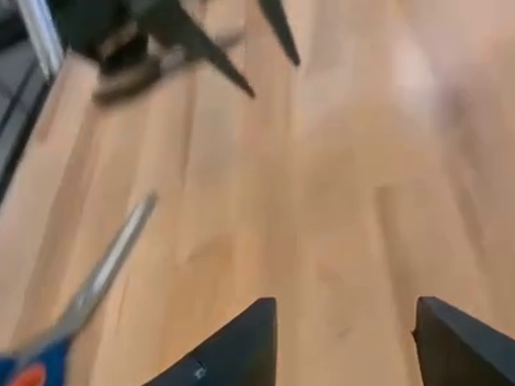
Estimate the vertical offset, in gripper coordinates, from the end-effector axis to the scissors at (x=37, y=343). The up/down offset of the scissors at (x=37, y=343) from the tool axis, in the tool frame, is 10.2 centimeters down.
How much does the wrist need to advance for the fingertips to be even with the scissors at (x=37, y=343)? To be level with the scissors at (x=37, y=343), the gripper must still advance 14.3 centimeters.
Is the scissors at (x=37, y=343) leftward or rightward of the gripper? To center on the scissors at (x=37, y=343), the arm must translate left.
